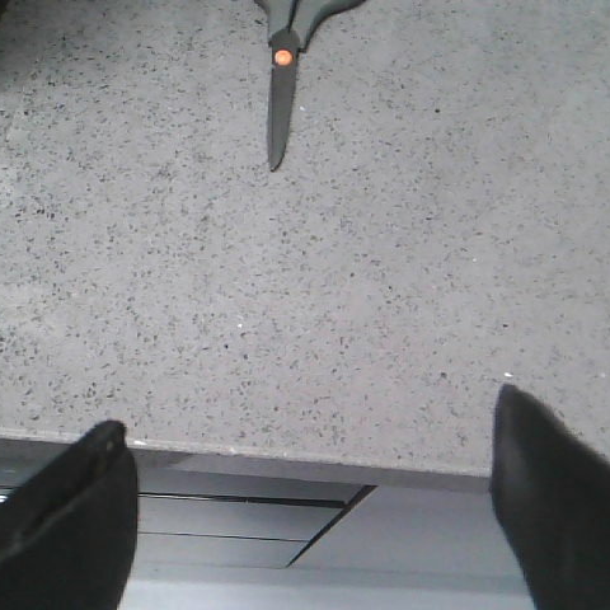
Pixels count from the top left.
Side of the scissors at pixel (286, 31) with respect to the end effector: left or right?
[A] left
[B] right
[A] left
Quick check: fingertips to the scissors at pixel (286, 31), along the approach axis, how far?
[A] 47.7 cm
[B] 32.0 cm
[B] 32.0 cm
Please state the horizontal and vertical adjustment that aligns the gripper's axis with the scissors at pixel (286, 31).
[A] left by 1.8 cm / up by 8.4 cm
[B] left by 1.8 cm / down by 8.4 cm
[A] left by 1.8 cm / up by 8.4 cm
